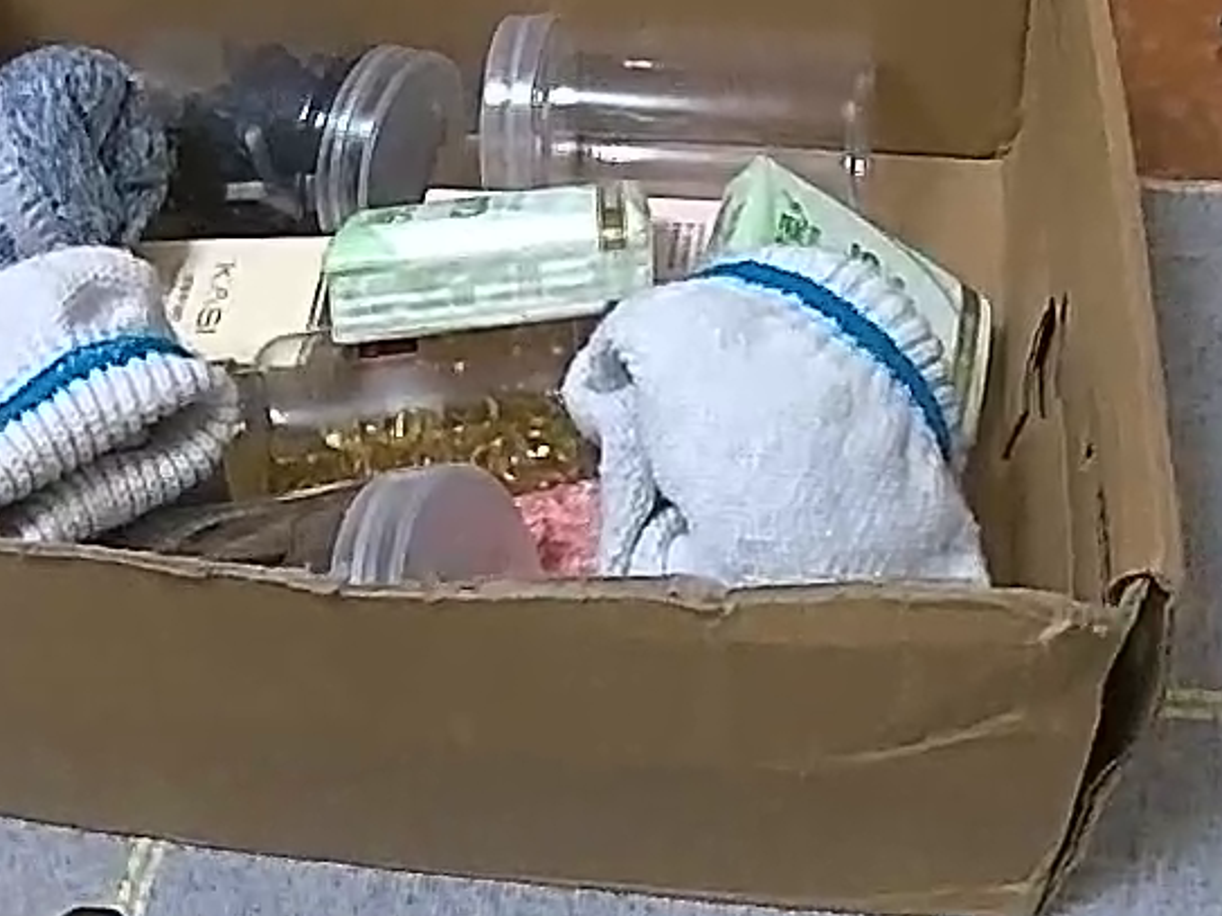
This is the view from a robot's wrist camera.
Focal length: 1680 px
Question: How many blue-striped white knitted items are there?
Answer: Two

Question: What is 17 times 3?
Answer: 17 times 3 is 51.

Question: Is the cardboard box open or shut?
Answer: Open

Question: what length is the small green packet at (x=489, y=268)
Use cm. Number only.
Answer: 6.5

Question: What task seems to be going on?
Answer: Small household items seem to be getting packed into or picked out of a cardboard box.

